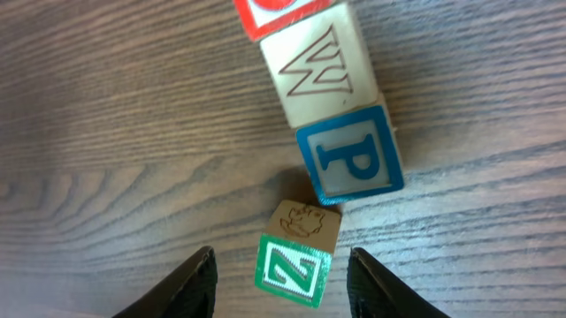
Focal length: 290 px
Input: For the fingers to point straight at the whitish block @ (315, 53), how much horizontal and vertical travel is needed? I need it in centimetres. No need to be exact.
Output: Just 1 centimeter to the right and 6 centimeters up.
Input: Forward gap along the tool axis between gripper tips and the whitish block @ (315, 53)? I need it in centimetres. No need to be exact.
Output: 2 centimeters along the approach axis.
